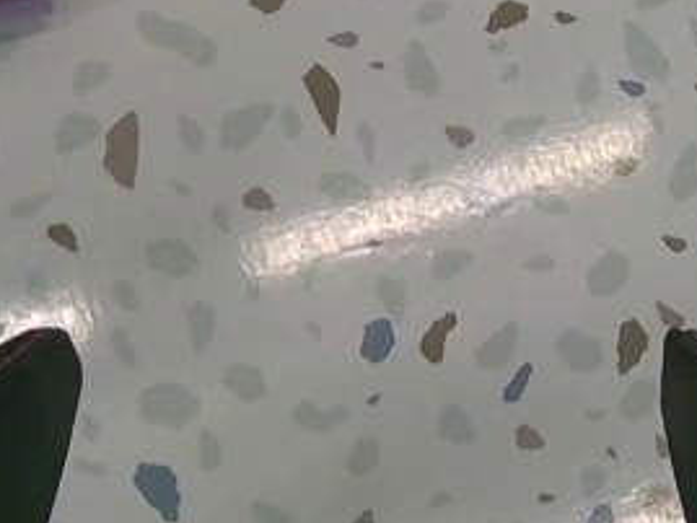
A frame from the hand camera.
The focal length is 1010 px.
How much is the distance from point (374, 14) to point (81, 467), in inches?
7.5
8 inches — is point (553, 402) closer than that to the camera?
no
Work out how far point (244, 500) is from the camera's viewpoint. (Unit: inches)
13.8
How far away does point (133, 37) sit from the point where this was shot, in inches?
14.3
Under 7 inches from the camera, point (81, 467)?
no
